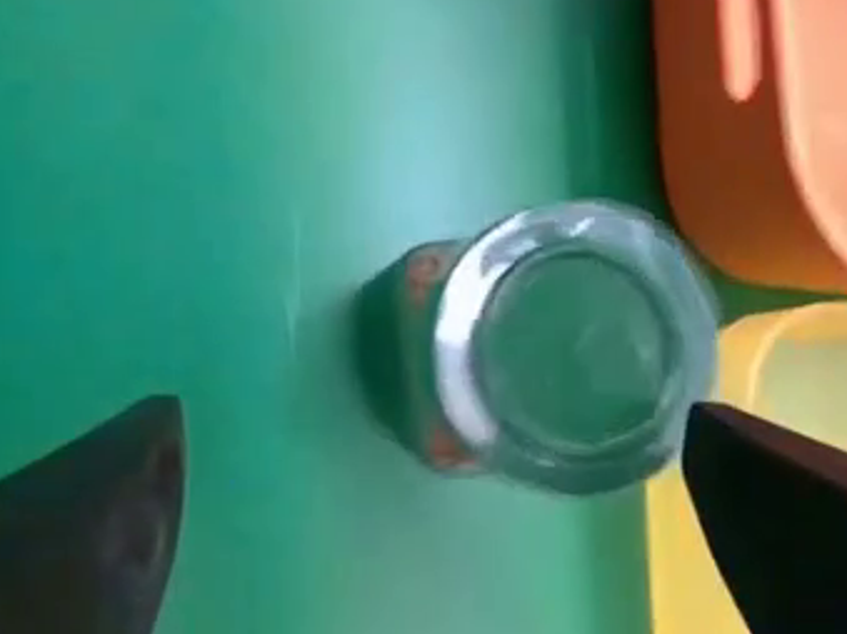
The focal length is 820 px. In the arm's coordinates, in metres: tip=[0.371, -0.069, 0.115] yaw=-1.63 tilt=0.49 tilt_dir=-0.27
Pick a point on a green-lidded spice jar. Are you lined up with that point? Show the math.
Green-lidded spice jar: pixel (540, 323)
Spot straight below the gripper: (357, 414)
Offset right in the picture ≈ 0.016 m
Offset up in the picture ≈ 0.016 m
Picture right, in the arm's axes = (cos(yaw), sin(yaw)) = (cos(-1.63), sin(-1.63)) = (-0.059, -0.998)
Picture up, in the arm's axes = (-sin(yaw), cos(yaw)) = (0.998, -0.059)
Move = offset right × picture right + offset up × picture up = 0.016 × (-0.059, -0.998) + 0.016 × (0.998, -0.059) = (0.015, -0.017) m
Goal = tip + move = (0.371, -0.069) + (0.015, -0.017) = (0.386, -0.086) m
Distance to move = √(0.015² + (-0.017)²) = 0.023 m
Lined up (within 0.02 m)? 0.023 ≥ 0.02, so no
